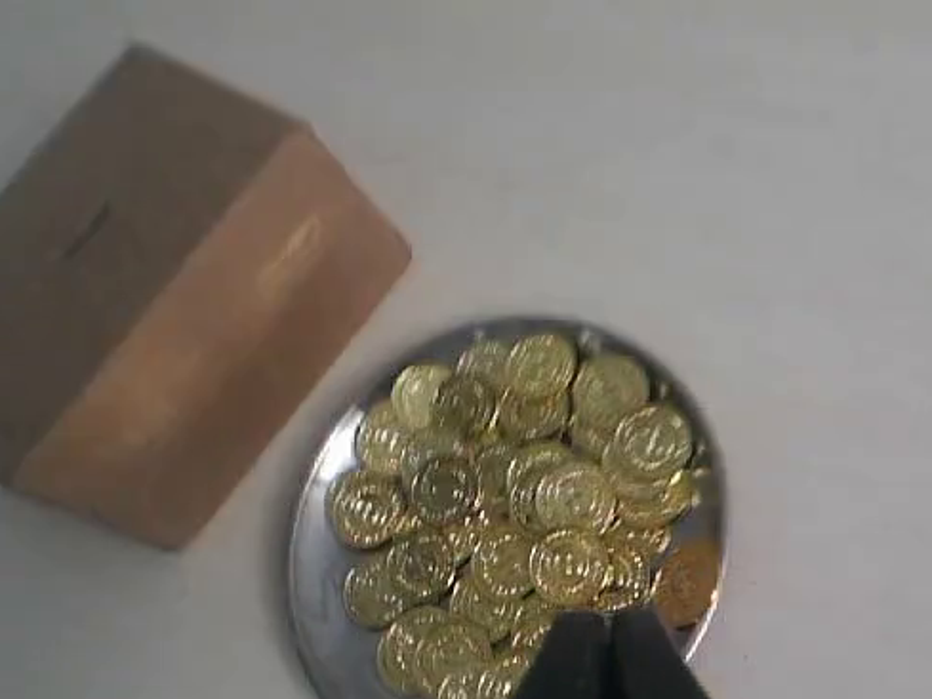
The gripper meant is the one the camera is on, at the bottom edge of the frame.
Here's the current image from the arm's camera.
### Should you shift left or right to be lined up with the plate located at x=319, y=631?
Left, that's it.

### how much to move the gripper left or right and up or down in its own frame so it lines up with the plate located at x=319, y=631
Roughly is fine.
It's 12cm left and 15cm down.

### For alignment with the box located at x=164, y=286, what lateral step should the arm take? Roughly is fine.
17cm left, roughly.

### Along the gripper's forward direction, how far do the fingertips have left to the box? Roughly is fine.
Roughly 27cm.

